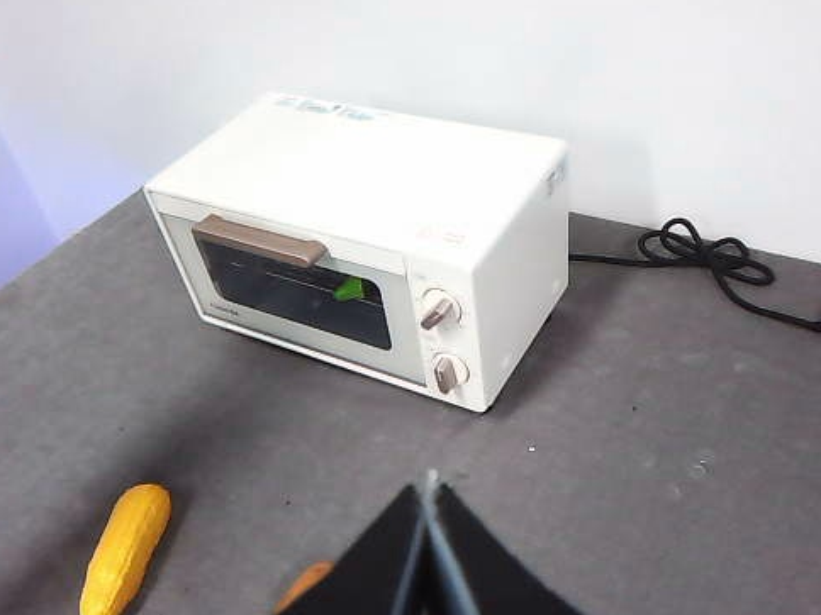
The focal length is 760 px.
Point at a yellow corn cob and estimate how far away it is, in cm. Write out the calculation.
Pixel: (134, 527)
Opposite edges: (97, 546), (145, 567)
Size in pixels = sqrt((145 - 97)^2 + (567 - 546)^2) = 52 px
True size ≈ 4.3 cm
Depth = focal length * true size / size in pixels = 760 * 4.3 / 52 = 62.8 cm
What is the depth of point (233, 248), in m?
0.708
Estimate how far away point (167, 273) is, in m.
0.970
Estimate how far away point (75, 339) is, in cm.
89.4
